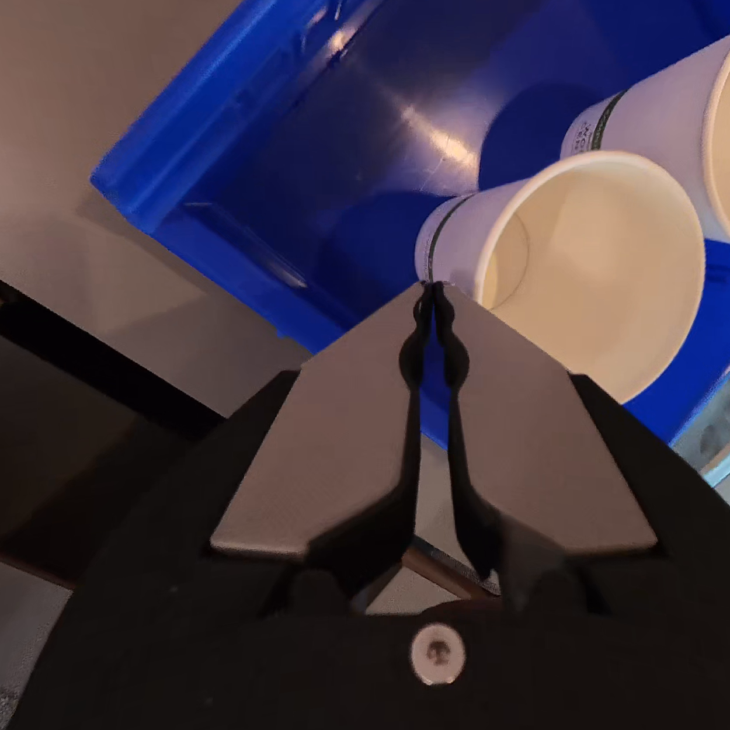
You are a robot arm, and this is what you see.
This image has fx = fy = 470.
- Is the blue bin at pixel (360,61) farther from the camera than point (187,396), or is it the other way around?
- Point (187,396)
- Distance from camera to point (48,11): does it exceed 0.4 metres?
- No
